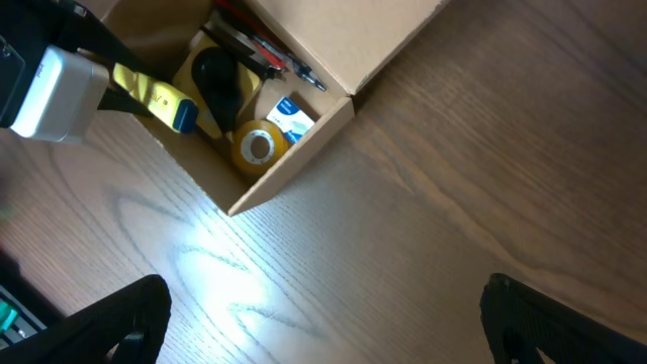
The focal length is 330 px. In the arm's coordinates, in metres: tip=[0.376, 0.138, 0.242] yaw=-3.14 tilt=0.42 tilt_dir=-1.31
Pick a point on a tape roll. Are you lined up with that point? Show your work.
Tape roll: pixel (261, 146)
Going straight down, the gripper lands at: (349, 208)
Gap right in the picture ≈ -0.090 m
Gap up in the picture ≈ 0.064 m
Picture right, in the arm's axes = (cos(yaw), sin(yaw)) = (cos(-3.14), sin(-3.14)) = (-1.000, -0.002)
Picture up, in the arm's axes = (-sin(yaw), cos(yaw)) = (0.002, -1.000)
Move = gap right × picture right + gap up × picture up = -0.090 × (-1.000, -0.002) + 0.064 × (0.002, -1.000) = (0.090, -0.064) m
Goal = tip + move = (0.376, 0.138) + (0.090, -0.064) = (0.466, 0.074) m
Distance to move = √(0.090² + (-0.064)²) = 0.110 m
Lined up (within 0.02 m)? 0.110 ≥ 0.02, so no
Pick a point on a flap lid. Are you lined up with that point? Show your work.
Flap lid: pixel (354, 31)
Going straight down, the gripper lands at: (349, 208)
Gap right in the picture ≈ 0.006 m
Gap up in the picture ≈ 0.138 m
Picture right, in the arm's axes = (cos(yaw), sin(yaw)) = (cos(-3.14), sin(-3.14)) = (-1.000, -0.002)
Picture up, in the arm's axes = (-sin(yaw), cos(yaw)) = (0.002, -1.000)
Move = gap right × picture right + gap up × picture up = 0.006 × (-1.000, -0.002) + 0.138 × (0.002, -1.000) = (-0.006, -0.138) m
Goal = tip + move = (0.376, 0.138) + (-0.006, -0.138) = (0.370, 0.000) m
Distance to move = √((-0.006)² + (-0.138)²) = 0.138 m
Lined up (within 0.02 m)? 0.138 ≥ 0.02, so no
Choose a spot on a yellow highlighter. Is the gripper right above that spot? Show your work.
Yellow highlighter: pixel (167, 102)
Going straight down, the gripper lands at: (349, 208)
Gap right in the picture ≈ -0.124 m
Gap up in the picture ≈ 0.085 m
Picture right, in the arm's axes = (cos(yaw), sin(yaw)) = (cos(-3.14), sin(-3.14)) = (-1.000, -0.002)
Picture up, in the arm's axes = (-sin(yaw), cos(yaw)) = (0.002, -1.000)
Move = gap right × picture right + gap up × picture up = -0.124 × (-1.000, -0.002) + 0.085 × (0.002, -1.000) = (0.124, -0.085) m
Goal = tip + move = (0.376, 0.138) + (0.124, -0.085) = (0.500, 0.053) m
Distance to move = √(0.124² + (-0.085)²) = 0.150 m
Lined up (within 0.02 m)? 0.150 ≥ 0.02, so no
